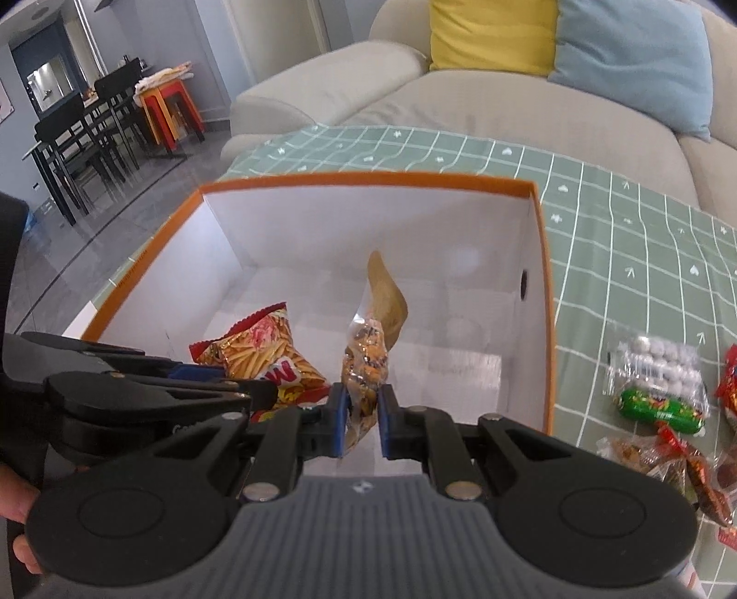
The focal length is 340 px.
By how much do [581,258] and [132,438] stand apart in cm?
37.5

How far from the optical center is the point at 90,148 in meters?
1.876

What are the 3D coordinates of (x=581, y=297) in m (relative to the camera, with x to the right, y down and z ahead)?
(0.200, -0.013, 0.272)

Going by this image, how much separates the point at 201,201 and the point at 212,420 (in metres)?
0.276

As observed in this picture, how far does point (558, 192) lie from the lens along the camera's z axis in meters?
0.371

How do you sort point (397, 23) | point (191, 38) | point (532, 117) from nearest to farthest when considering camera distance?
point (532, 117), point (397, 23), point (191, 38)

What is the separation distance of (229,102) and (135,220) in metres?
0.976

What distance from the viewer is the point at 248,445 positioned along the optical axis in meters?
0.079

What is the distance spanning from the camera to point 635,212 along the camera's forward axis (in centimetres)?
32.7

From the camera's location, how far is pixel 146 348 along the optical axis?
0.833 ft

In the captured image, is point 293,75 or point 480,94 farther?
point 293,75

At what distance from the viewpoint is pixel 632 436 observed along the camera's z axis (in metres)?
0.188

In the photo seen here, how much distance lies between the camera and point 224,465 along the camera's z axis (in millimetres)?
67

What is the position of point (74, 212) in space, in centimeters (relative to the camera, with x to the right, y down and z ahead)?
(-241.8, -82.6, 203.9)

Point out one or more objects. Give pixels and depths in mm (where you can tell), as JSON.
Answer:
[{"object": "beige sofa", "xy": [506, 101], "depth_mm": 554}, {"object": "green packet", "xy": [658, 407]}]

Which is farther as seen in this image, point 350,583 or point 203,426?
point 203,426

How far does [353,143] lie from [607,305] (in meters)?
0.465

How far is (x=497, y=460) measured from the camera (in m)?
0.070
